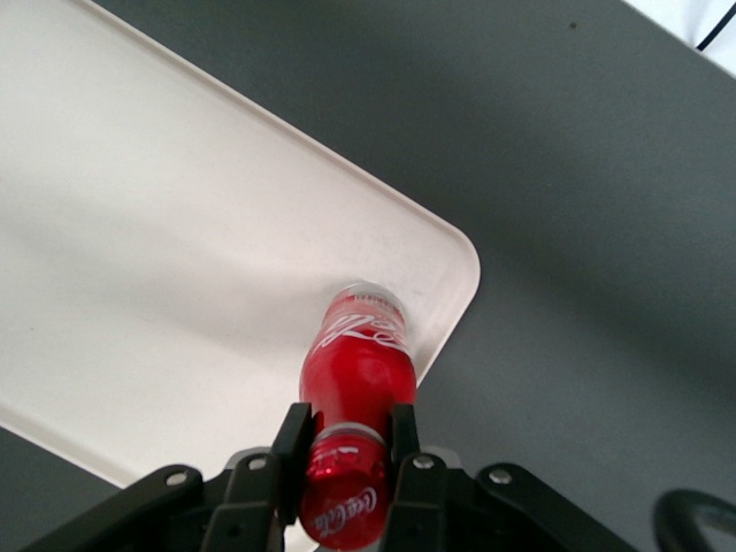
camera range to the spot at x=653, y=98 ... 31.3 centimeters
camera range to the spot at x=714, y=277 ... 32.7 centimeters
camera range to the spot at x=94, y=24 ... 28.3 centimeters
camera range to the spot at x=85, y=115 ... 28.7 centimeters
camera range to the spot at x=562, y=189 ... 31.3 centimeters
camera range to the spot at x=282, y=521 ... 11.4 centimeters
